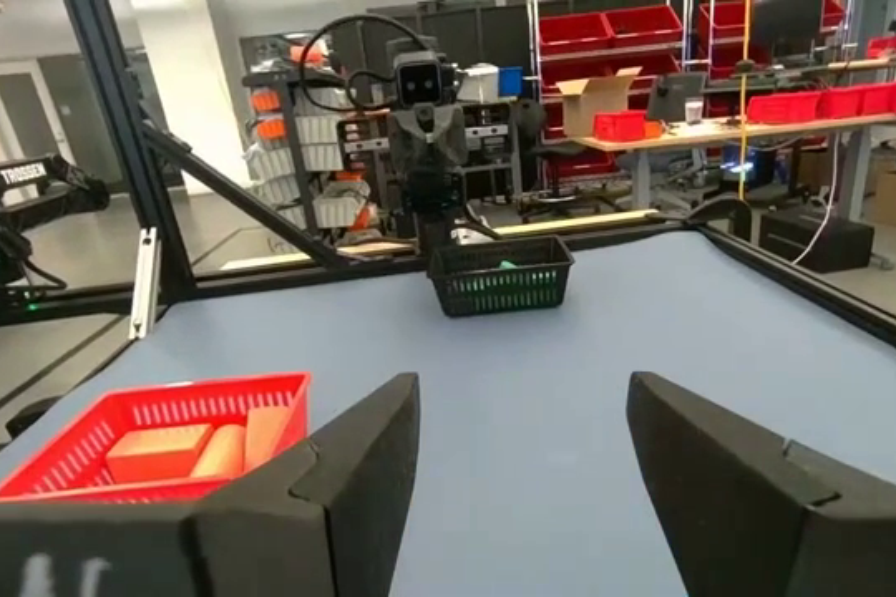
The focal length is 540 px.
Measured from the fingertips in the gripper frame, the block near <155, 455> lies 0.210 m left, 0.153 m down and 0.184 m forward.
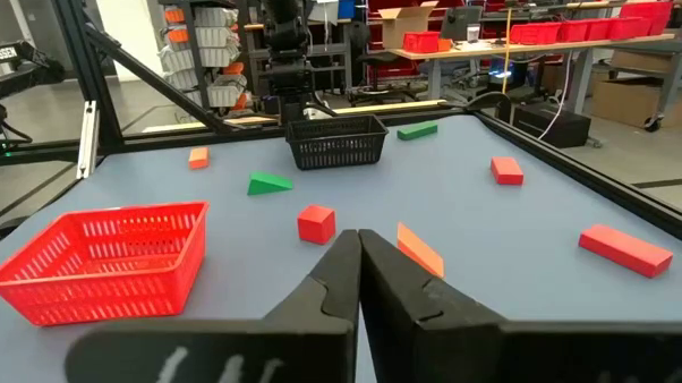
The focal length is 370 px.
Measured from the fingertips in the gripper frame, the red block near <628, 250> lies 0.254 m right, 0.110 m down and 0.176 m forward.
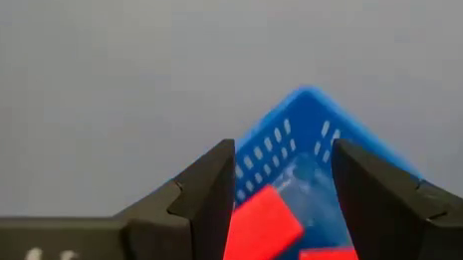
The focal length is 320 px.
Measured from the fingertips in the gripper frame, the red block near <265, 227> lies 0.004 m left, 0.055 m down and 0.024 m forward.
